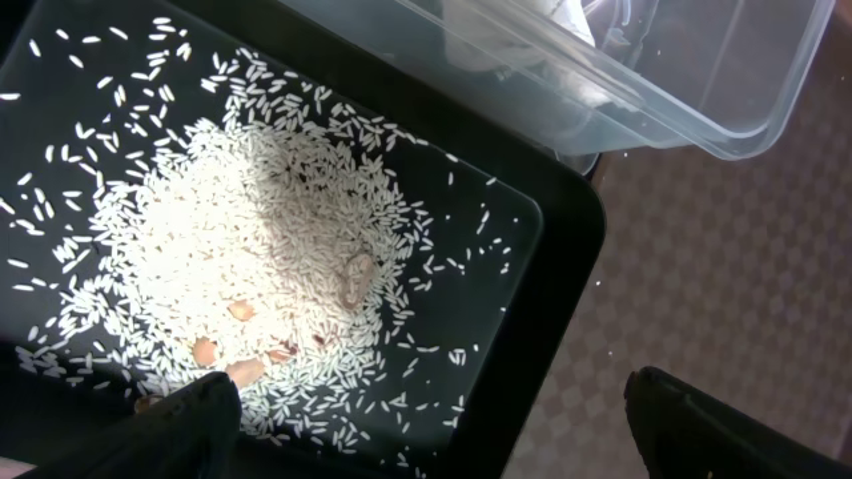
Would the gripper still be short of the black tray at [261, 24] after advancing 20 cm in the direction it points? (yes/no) No
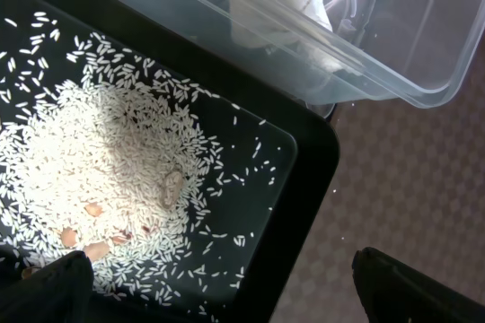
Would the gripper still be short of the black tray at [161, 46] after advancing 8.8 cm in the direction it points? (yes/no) Yes
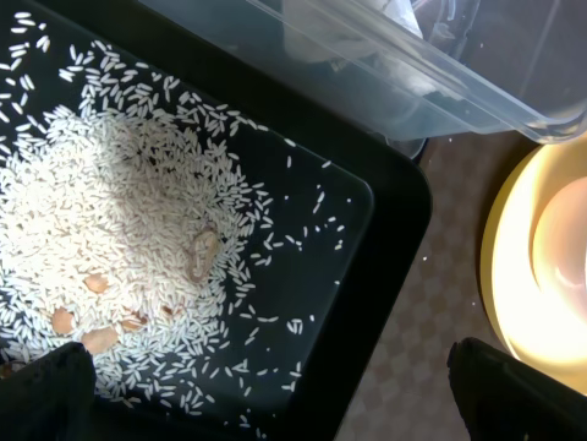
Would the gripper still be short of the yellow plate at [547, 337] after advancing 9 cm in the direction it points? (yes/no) Yes
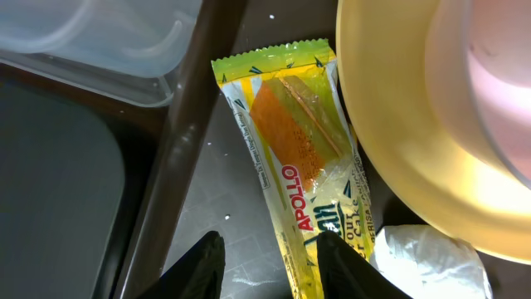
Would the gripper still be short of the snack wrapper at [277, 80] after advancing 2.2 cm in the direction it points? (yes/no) Yes
